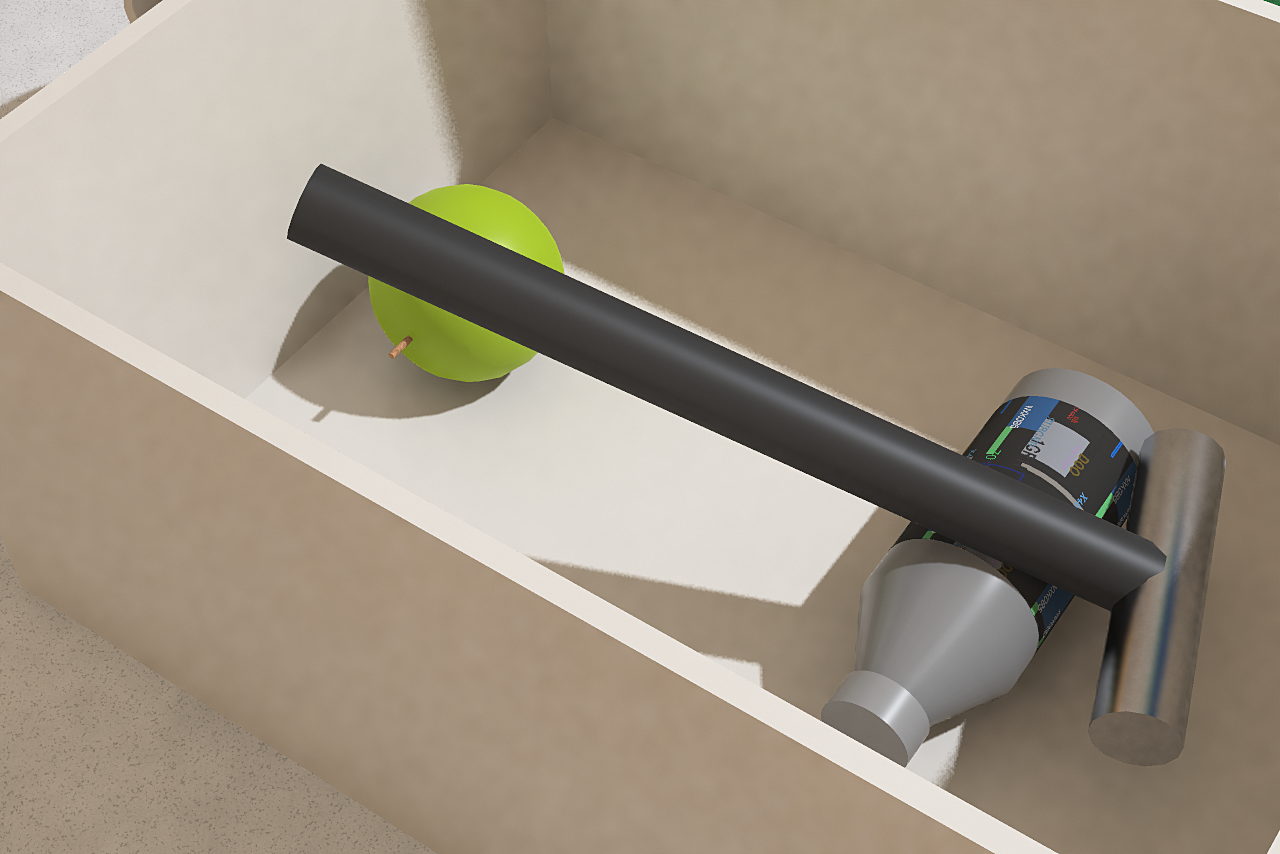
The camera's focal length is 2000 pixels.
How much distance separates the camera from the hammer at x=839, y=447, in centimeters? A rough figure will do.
The hammer at x=839, y=447 appears at a camera distance of 59 centimetres.

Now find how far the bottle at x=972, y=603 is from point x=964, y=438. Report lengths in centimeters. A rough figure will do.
As the crow flies, point x=964, y=438 to the bottle at x=972, y=603 is 12 centimetres.

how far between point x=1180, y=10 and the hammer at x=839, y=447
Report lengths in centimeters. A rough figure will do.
In the real scene, point x=1180, y=10 and the hammer at x=839, y=447 are separated by 17 centimetres, point to point.

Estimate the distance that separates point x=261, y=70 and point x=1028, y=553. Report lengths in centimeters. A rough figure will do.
Point x=261, y=70 and point x=1028, y=553 are 29 centimetres apart.

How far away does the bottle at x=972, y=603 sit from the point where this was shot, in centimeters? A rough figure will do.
The estimated depth of the bottle at x=972, y=603 from the camera is 60 centimetres.

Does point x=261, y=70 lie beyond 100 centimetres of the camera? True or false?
false

